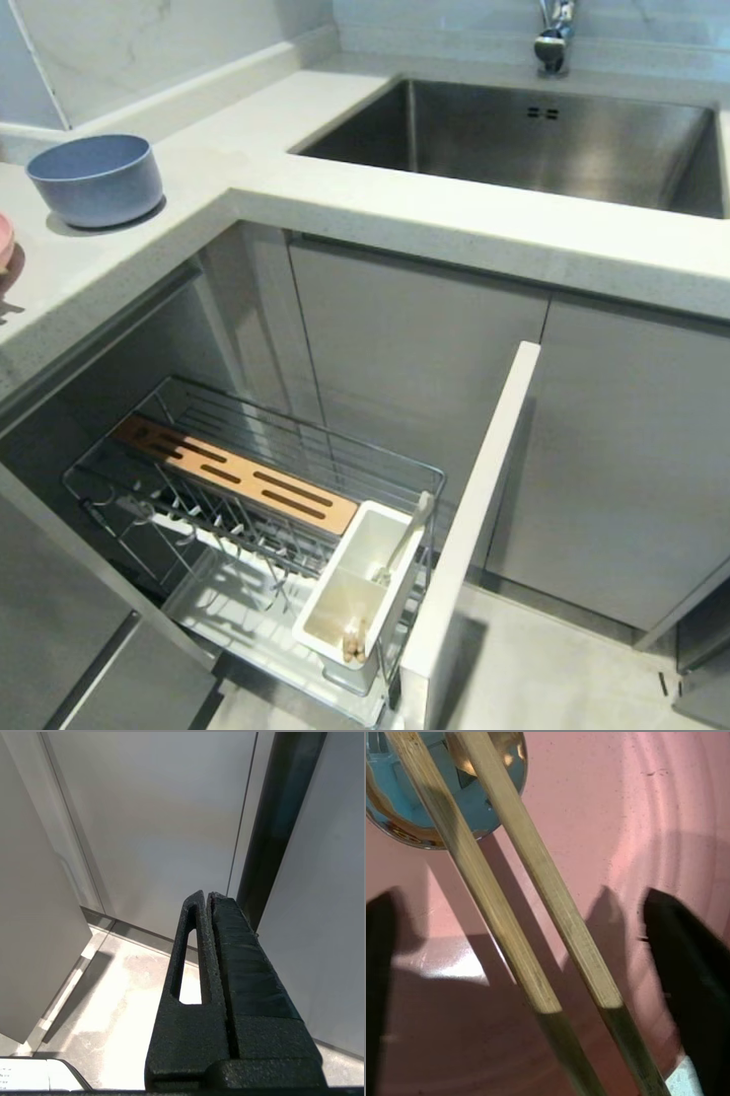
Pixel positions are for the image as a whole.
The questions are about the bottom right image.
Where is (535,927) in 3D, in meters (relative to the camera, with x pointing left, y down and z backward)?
(0.005, 0.004, -0.139)

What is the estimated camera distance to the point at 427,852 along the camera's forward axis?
133mm

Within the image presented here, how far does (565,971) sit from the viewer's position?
0.459ft

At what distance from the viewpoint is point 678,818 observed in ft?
0.493

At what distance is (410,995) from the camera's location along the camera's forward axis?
0.128 m

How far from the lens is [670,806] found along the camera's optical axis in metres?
0.151

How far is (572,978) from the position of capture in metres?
0.139

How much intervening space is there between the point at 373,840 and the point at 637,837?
3.44 inches

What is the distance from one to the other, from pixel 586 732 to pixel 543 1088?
11.7cm

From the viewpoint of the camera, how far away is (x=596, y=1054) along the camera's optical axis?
133mm

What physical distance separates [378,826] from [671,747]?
9.8cm

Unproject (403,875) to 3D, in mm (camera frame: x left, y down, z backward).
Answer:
(46, -12, -130)

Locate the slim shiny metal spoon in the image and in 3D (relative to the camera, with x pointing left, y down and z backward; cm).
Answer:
[380,798], at (4.7, -3.3, -11.6)

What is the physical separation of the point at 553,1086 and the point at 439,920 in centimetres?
6.3

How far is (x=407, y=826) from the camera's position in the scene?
11.8cm
